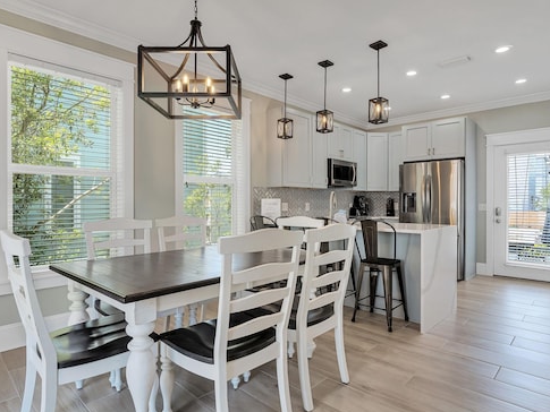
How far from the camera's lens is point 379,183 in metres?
6.17

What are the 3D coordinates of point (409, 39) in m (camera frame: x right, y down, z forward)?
(1.27, -1.57, 3.22)

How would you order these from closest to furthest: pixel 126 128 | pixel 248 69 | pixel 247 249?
pixel 247 249
pixel 126 128
pixel 248 69

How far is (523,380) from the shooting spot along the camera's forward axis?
214 centimetres

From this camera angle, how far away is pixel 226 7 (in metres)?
2.72

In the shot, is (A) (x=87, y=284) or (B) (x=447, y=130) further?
(B) (x=447, y=130)

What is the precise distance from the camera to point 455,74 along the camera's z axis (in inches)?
161

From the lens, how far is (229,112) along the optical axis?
13.5 ft

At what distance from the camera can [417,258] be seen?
3154mm

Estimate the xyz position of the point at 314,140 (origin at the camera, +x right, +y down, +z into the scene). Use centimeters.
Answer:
(59, -96, 507)

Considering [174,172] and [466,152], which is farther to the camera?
[466,152]

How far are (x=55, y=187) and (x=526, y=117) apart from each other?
236 inches

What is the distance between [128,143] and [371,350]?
9.31 ft

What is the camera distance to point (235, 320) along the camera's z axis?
1.88 metres

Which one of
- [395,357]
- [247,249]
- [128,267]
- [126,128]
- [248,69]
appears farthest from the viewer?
[248,69]

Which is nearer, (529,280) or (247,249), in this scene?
(247,249)

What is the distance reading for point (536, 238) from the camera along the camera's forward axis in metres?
4.90

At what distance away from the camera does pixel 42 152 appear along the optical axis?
114 inches

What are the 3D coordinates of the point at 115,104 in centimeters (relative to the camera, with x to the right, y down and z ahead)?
(-152, -96, 328)

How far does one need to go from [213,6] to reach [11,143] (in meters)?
1.93

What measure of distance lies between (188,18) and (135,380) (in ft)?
9.01

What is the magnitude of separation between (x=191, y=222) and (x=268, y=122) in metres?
2.22

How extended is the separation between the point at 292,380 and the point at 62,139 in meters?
2.71
